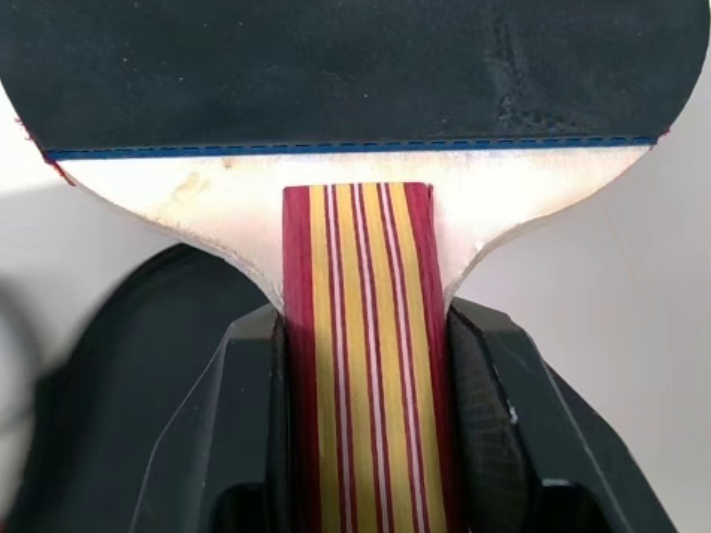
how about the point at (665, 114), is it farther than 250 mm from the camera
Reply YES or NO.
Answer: NO.
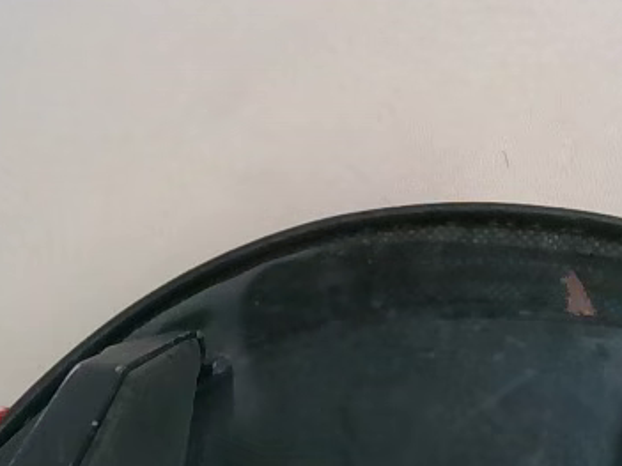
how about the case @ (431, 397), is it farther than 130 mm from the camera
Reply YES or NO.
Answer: NO.
